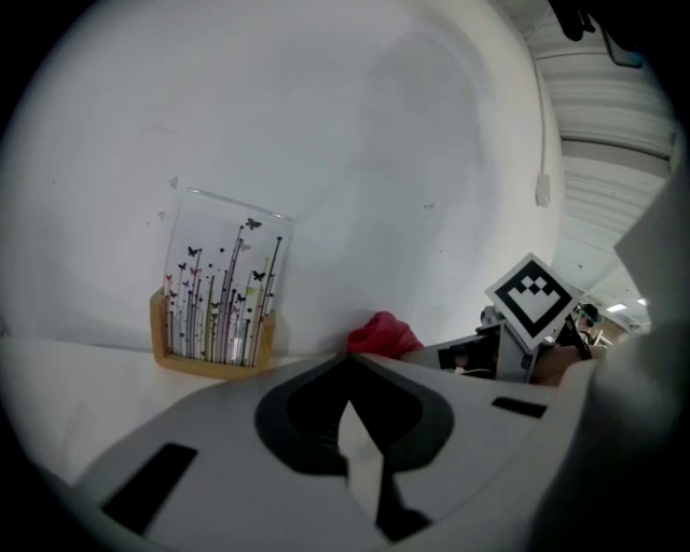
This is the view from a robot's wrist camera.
With the spot at pixel 332,246 set to zero depth, the spot at pixel 309,337 sits at 2 cm.
In terms of distance to the camera, between the spot at pixel 484,198 and the cloth at 381,335 the larger belongs to the spot at pixel 484,198.
The estimated depth of the spot at pixel 412,313 from the camera is 22 cm.
The distance from the camera to the spot at pixel 201,356 comes out to 10 cm.
Measured from the camera, the spot at pixel 237,288 is 11 cm away.
In camera coordinates, the spot at pixel 412,184 has a depth of 15 cm.
